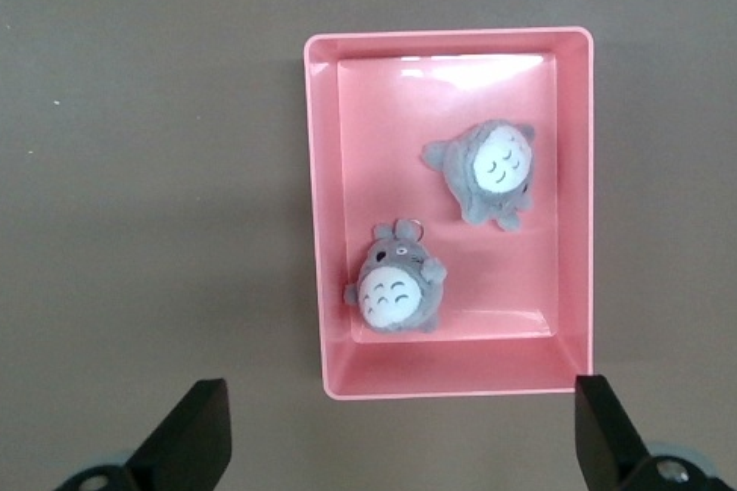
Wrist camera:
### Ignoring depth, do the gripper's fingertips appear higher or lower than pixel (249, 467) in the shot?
In the shot, the gripper's fingertips appear higher than pixel (249, 467).

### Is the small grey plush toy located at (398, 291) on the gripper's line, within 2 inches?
No.

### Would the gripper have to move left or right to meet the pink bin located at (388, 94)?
For the pink bin located at (388, 94), it's left.

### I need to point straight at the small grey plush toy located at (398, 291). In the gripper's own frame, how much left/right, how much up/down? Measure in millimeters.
The gripper should go 24 millimeters left and 92 millimeters down.

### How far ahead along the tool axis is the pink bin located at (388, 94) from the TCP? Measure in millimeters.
About 439 millimeters.

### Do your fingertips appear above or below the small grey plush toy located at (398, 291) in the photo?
In the photo, the fingertips are below the small grey plush toy located at (398, 291).

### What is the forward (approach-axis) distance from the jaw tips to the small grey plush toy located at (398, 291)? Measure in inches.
Around 14.5 inches forward.

